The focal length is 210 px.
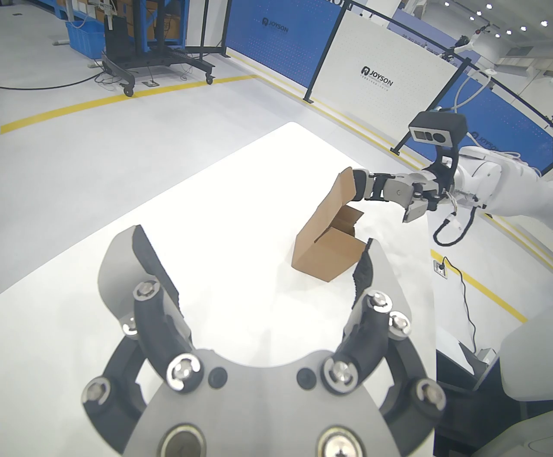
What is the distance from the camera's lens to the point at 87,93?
1.525 metres

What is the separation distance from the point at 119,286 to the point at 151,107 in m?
2.111

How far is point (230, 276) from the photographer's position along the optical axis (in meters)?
0.326

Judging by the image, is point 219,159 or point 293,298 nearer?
point 293,298

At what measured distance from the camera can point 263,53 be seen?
9.474 feet

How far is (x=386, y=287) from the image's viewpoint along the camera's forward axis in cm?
9.1

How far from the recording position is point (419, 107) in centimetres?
236.5

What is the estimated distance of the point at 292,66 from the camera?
2807mm

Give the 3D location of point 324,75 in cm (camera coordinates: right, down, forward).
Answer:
(80.6, -210.9, 268.3)

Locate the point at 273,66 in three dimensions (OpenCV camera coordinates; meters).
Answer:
(0.139, -2.415, 2.925)

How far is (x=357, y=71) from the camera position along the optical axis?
2.469 metres

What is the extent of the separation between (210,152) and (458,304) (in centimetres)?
209.9

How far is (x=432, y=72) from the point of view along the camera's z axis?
2.110 m

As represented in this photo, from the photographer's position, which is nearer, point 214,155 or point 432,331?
point 432,331

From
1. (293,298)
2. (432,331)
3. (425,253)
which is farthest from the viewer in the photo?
(425,253)

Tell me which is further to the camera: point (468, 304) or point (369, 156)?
point (369, 156)

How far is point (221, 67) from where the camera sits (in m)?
2.743

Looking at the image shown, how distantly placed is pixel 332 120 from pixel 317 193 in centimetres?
275.3

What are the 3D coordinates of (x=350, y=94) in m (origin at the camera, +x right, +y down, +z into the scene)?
(1.147, -1.834, 2.662)

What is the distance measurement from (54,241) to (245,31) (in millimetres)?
3582

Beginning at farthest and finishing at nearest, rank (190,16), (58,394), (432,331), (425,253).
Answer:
(190,16)
(425,253)
(432,331)
(58,394)

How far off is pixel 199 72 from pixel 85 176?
2.129 meters

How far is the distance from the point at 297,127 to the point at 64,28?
3513 millimetres
